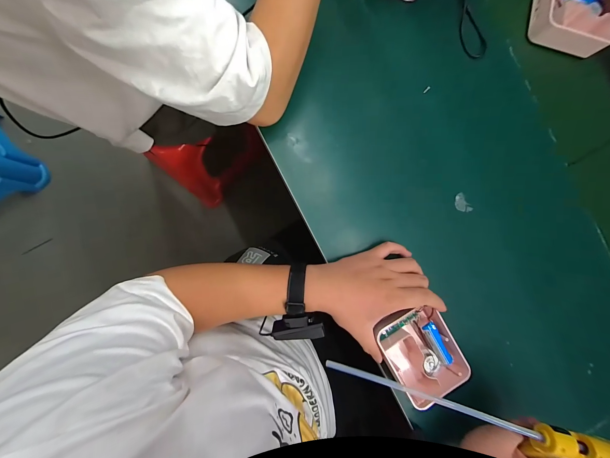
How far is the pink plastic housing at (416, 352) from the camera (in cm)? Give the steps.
Edge pixels: (397, 311), (445, 395)
Physical size: about 14.3 cm
Size in pixels = sqrt((445 - 397)^2 + (395 - 311)^2) = 97 px
Focal length: about 260 px
Depth = focal length * physical size / size in pixels = 260 * 14.3 / 97 = 38.3 cm
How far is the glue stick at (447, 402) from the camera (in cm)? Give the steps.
Edge pixels: (325, 362), (543, 437)
Physical size: about 30.9 cm
Size in pixels = sqrt((543 - 325)^2 + (437 - 362)^2) = 231 px
Depth = focal length * physical size / size in pixels = 260 * 30.9 / 231 = 34.8 cm
